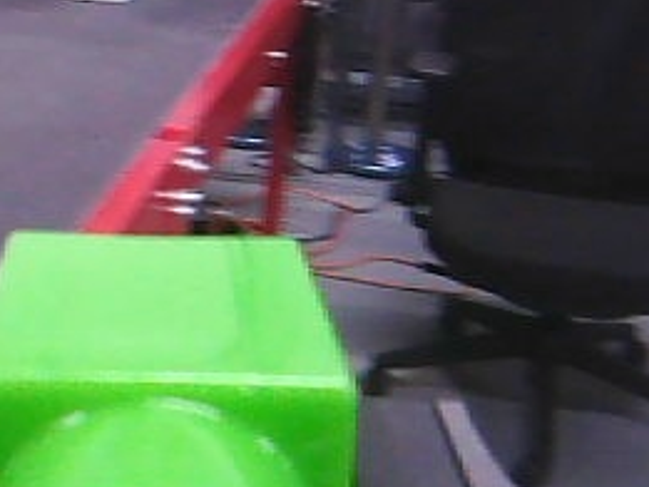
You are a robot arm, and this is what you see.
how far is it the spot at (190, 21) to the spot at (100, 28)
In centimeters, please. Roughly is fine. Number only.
18
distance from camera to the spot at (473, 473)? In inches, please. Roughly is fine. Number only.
4
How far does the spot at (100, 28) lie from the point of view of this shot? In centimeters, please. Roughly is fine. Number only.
181
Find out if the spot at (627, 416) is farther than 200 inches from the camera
no
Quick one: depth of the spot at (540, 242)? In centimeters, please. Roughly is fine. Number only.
227
